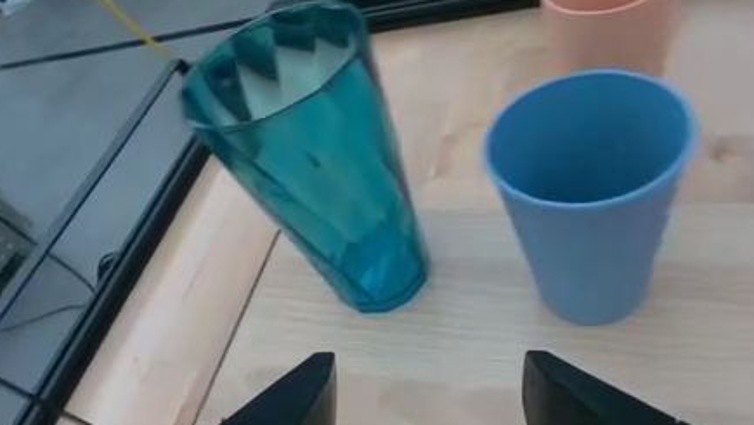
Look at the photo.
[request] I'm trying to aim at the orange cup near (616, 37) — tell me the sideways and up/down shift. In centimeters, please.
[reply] 12.3 cm right and 7.9 cm up
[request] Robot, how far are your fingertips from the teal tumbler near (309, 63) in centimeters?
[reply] Approximately 21.9 cm
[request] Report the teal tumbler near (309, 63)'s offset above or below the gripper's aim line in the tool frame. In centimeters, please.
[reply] 6.3 cm up
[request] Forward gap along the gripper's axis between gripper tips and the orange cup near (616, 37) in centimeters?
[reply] Approximately 25.1 cm
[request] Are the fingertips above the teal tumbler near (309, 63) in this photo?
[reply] No
